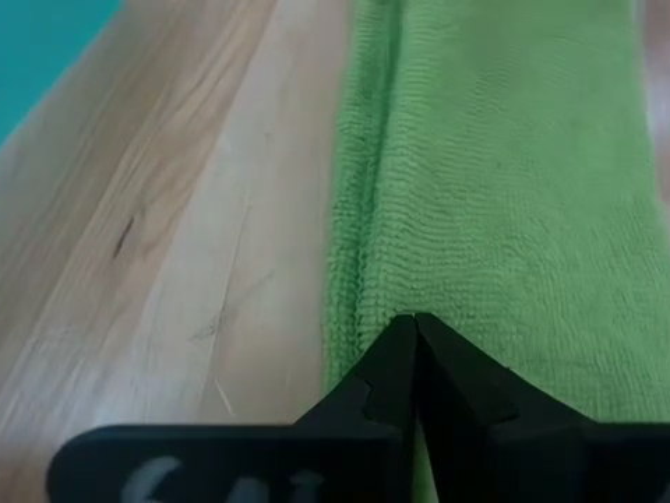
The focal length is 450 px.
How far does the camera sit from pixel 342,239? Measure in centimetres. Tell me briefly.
The distance from the camera to pixel 342,239 is 11cm.

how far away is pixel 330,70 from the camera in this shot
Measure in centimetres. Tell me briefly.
Measured from the camera, pixel 330,70 is 13cm away.

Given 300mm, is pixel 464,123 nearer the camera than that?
Yep

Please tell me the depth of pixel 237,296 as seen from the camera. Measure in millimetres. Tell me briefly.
Measured from the camera, pixel 237,296 is 105mm away.

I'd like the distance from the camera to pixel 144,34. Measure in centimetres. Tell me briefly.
The estimated depth of pixel 144,34 from the camera is 13cm.

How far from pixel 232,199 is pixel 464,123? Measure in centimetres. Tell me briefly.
The segment joining pixel 464,123 and pixel 232,199 has a length of 7cm.

